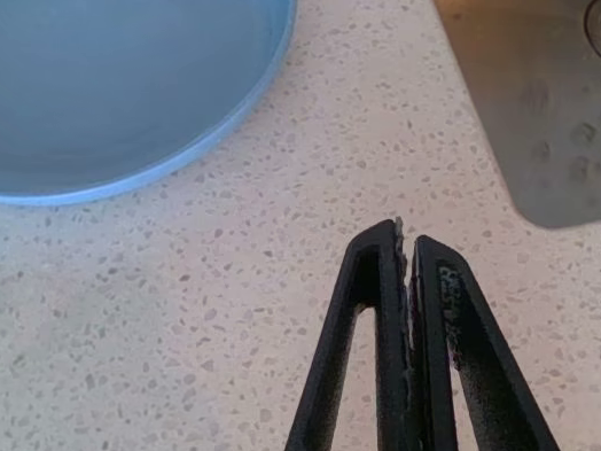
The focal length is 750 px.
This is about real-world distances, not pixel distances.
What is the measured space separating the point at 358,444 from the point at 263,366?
0.045 m

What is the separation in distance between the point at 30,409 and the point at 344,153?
0.519 ft

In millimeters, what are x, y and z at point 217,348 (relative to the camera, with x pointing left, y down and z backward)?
(31, 45, -275)

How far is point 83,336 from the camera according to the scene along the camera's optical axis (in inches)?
11.12

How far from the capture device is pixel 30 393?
273mm

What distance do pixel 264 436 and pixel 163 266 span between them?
3.15 inches

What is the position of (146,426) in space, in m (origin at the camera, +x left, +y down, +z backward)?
(0.055, 0.071, -0.262)

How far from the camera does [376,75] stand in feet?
1.095

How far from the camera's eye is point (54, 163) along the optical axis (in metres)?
0.324

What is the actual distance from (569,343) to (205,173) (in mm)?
159

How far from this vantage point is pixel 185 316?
283 millimetres

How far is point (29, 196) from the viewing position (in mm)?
295

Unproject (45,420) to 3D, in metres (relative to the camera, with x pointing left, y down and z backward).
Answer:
(0.092, 0.070, -0.266)

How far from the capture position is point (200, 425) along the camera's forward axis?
26.1cm

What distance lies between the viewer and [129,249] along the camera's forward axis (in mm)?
300

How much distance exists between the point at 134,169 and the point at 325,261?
0.298 feet

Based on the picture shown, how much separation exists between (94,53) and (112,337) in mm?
144

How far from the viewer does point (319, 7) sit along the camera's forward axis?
356 mm
